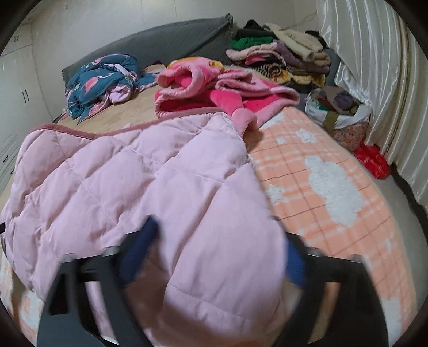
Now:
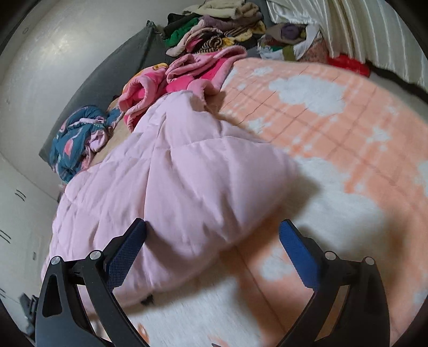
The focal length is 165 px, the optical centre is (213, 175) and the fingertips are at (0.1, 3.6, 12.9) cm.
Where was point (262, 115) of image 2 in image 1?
[285, 186]
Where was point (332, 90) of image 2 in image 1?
[354, 199]
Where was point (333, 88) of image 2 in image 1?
[356, 198]
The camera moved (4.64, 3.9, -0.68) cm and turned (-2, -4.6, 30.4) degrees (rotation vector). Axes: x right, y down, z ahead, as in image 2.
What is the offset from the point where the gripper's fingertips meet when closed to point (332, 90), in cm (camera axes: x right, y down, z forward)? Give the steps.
In image 1: (354, 199)
Lens distortion: too large to triangulate
Depth ≈ 18.0 cm
Right of the camera ≈ 18.6 cm
Down from the camera ≈ -13.4 cm
From the fingertips = (right, down, depth) - fingertips = (18.6, -13.4, 18.0) - (0.1, 3.6, 12.9) = (18.5, -17.0, 5.1) cm
Between the fingers? no
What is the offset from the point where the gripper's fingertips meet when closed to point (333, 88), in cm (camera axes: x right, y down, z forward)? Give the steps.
In image 1: (356, 198)
Lens distortion: too large to triangulate
Depth ≈ 17.9 cm
Right of the camera ≈ 19.0 cm
Down from the camera ≈ -13.7 cm
From the fingertips = (right, down, depth) - fingertips = (19.0, -13.7, 17.9) - (0.1, 3.6, 12.9) = (18.9, -17.3, 5.0) cm
Between the fingers? no
